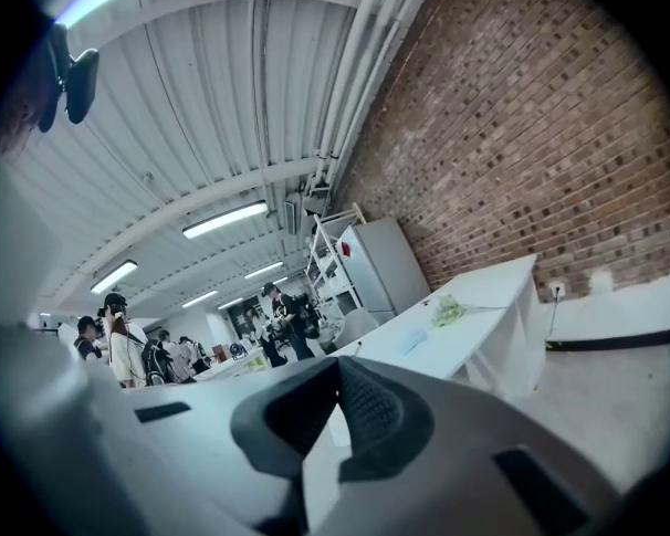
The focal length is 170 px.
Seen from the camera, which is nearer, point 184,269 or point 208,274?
point 184,269

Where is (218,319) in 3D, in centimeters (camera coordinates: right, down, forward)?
(-359.0, 157.4, 442.1)

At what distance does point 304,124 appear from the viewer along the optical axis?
166.6cm

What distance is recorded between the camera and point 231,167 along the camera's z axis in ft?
5.683

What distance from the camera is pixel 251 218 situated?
2.950m

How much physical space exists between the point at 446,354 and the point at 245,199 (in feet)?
9.722

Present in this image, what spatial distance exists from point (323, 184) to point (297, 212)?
84.8 centimetres

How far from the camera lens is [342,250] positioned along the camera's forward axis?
71.14 inches

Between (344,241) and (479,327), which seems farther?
(344,241)

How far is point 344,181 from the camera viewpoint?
2388mm

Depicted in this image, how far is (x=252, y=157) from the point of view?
1.788 meters

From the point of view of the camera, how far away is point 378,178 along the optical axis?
1737 mm

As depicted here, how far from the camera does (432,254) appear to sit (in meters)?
1.476

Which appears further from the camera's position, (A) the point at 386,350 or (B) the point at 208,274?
(B) the point at 208,274

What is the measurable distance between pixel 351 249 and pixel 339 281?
2.622ft

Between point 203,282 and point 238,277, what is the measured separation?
3.206 feet

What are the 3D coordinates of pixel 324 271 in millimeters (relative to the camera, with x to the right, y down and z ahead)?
(-175, 56, 2772)

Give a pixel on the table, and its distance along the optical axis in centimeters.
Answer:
(471,308), 55.3 centimeters
